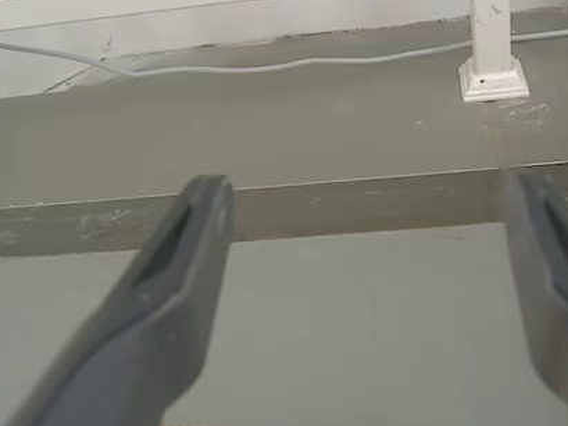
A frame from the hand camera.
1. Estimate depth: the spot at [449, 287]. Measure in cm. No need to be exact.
Roughly 65 cm.
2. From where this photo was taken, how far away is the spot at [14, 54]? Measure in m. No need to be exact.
Roughly 0.98 m.
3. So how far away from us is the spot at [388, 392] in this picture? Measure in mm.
Roughly 586 mm.
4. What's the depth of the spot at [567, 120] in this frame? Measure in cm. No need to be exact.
Roughly 68 cm.
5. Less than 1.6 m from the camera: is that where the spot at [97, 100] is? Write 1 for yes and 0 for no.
1
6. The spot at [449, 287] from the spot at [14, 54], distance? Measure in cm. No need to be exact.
Roughly 70 cm.
